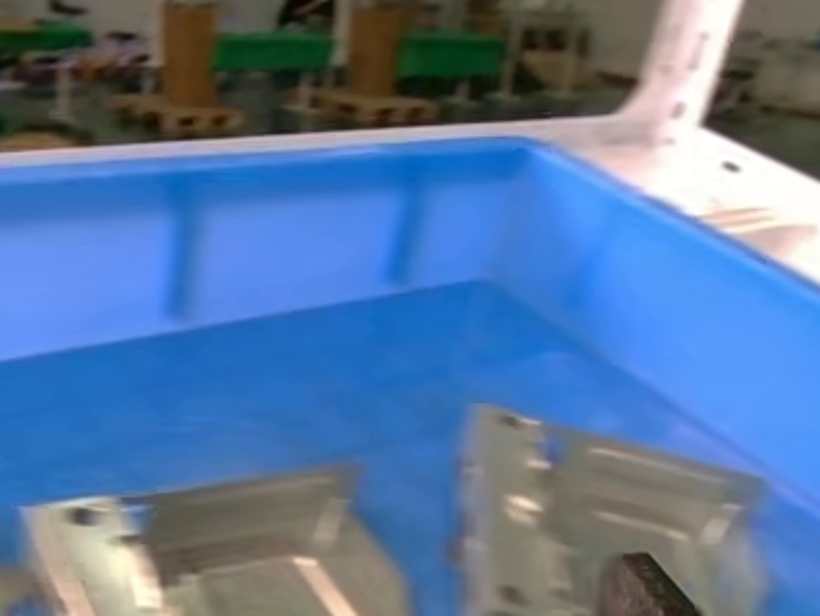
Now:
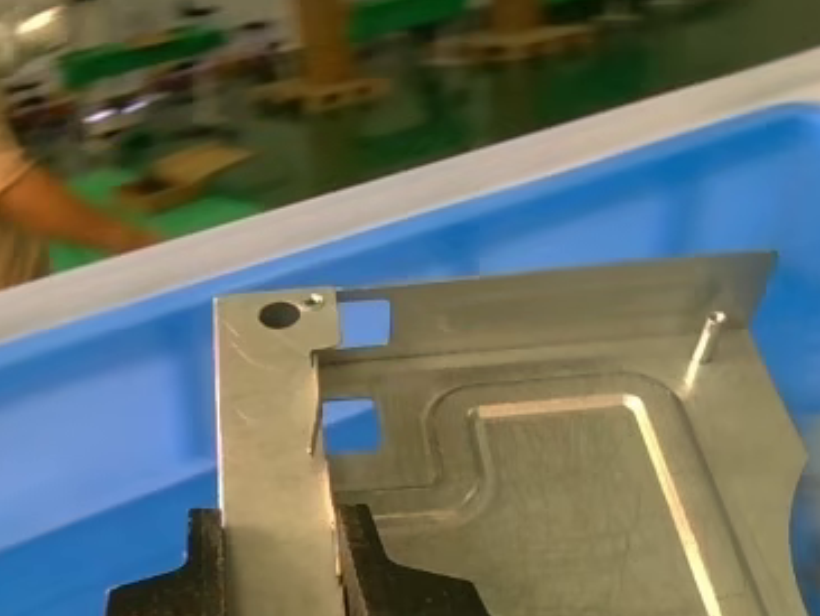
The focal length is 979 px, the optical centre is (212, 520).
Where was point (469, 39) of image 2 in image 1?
[326, 93]
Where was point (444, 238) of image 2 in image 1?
[161, 183]
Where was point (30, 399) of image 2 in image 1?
out of view
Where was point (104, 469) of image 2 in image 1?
out of view
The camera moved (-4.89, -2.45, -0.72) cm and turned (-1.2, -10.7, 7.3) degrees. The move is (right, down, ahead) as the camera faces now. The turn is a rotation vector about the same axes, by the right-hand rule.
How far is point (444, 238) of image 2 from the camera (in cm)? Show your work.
Same point in image 1: (161, 183)
Lens distortion: small
With the camera's turn undone = (161, 183) rotated by (1.2, 10.7, -7.3) degrees = (300, 156)
Disparity in x = 300 - 444 = -144 px
Pixels from centre = 300 - 212 = 88 px
Depth = (focal length * move right - pixels from centre * move ahead) / disparity = (979 * (-4.89) - 88 * (-0.72)) / (-144) = (-4787.31 - (-63.36)) / (-144) = -4723.95 / (-144) = 32.8 cm
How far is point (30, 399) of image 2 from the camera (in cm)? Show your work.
Same point in image 1: out of view, so can't triangulate
Estimated depth ≈ 28.4 cm
